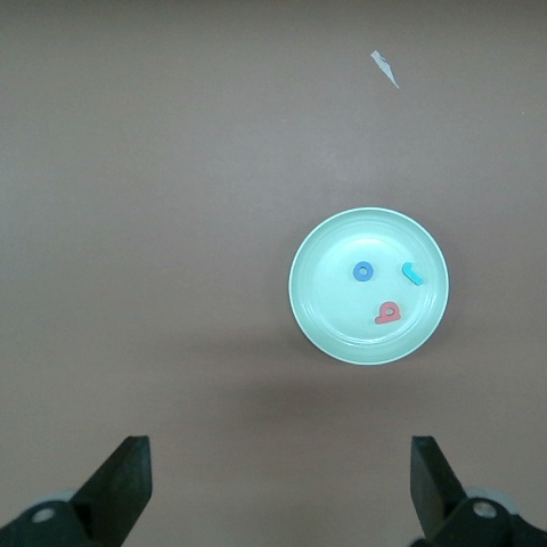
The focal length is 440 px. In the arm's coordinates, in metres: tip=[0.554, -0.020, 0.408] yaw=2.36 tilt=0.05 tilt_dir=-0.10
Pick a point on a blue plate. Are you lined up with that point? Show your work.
Blue plate: at (368, 279)
Where the gripper would land: (315, 288)
Gap right in the image: about 0.069 m
Gap up in the image: about 0.010 m
Image right, in the arm's axes = (cos(yaw), sin(yaw)) = (cos(2.36), sin(2.36)) = (-0.710, 0.704)
Image up, in the arm's axes = (-sin(yaw), cos(yaw)) = (-0.704, -0.710)
Move = gap right * image right + gap up * image up = 0.069 * (-0.710, 0.704) + 0.010 * (-0.704, -0.710) = (-0.056, 0.041) m
Target = tip + move = (0.554, -0.020) + (-0.056, 0.041) = (0.498, 0.021) m
Length of the move = sqrt((-0.056)^2 + 0.041^2) = 0.069 m
Lined up (within 0.02 m)? 0.069 >= 0.02, so no
